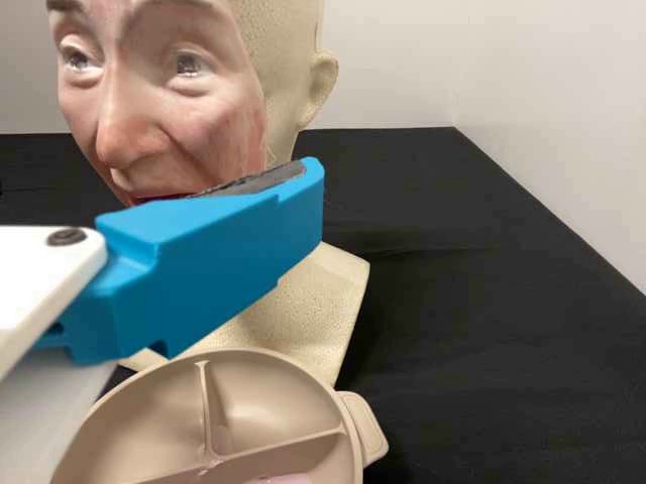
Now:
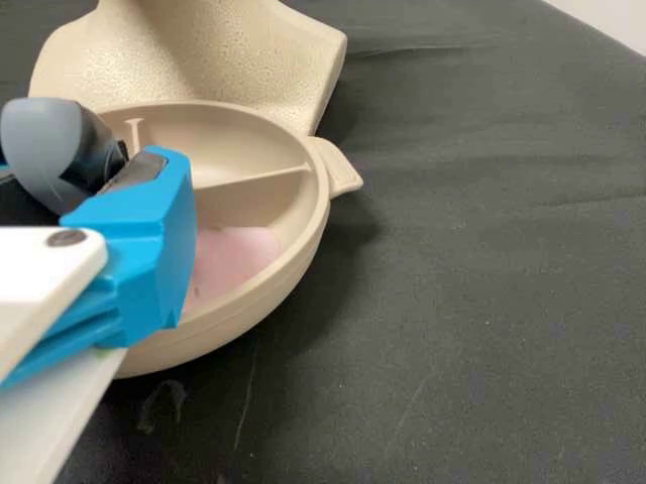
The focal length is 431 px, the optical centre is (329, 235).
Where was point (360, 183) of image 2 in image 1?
[387, 447]
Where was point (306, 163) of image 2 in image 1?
[341, 426]
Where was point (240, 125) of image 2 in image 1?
[286, 372]
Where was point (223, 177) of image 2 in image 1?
[269, 414]
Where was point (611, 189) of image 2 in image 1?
[599, 432]
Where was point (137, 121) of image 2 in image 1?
[204, 363]
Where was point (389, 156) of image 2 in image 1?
[407, 381]
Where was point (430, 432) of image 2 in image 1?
out of view
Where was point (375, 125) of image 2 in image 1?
[395, 341]
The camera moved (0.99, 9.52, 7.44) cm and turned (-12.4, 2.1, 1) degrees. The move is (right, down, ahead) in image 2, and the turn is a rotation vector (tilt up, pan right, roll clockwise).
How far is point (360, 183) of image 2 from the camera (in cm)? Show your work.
Same point in image 1: (387, 447)
Lens distortion: small
Corrected for the turn = (387, 447) rotated by (12.4, -2.1, -1) degrees = (370, 339)
Disparity in y = 339 - 183 = 156 px
Pixels from centre = 339 - 235 = 104 px
Depth = (focal length × move down - pixels from centre × move ahead) / disparity = (431 × 9.52 - 104 × 7.44) / 156 = (4103.12 - 773.76) / 156 = 3329.36 / 156 = 21.3 cm
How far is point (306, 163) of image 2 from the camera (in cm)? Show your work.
Same point in image 1: (341, 426)
Lens distortion: small
Corrected for the turn = (341, 426) rotated by (12.4, -2.1, -1) degrees = (327, 323)
Disparity in y = 323 - 163 = 160 px
Pixels from centre = 323 - 235 = 88 px
Depth = (focal length × move down - pixels from centre × move ahead) / disparity = (431 × 9.52 - 88 × 7.44) / 160 = (4103.12 - 654.72) / 160 = 3448.4 / 160 = 21.6 cm
